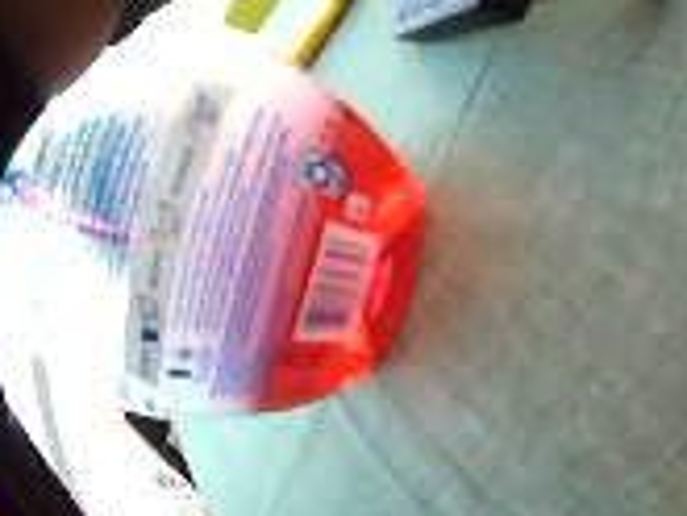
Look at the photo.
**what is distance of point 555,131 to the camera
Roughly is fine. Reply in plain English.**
Relative to the camera, point 555,131 sits at a depth of 3 inches.

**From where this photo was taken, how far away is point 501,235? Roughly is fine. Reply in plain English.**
Point 501,235 has a depth from the camera of 4 inches.

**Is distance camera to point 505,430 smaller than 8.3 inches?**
Yes.

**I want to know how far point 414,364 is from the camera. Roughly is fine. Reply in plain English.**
The distance between the camera and point 414,364 comes out to 5 inches.

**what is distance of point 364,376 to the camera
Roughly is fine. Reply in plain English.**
Along the camera's viewing axis, point 364,376 is 5 inches out.

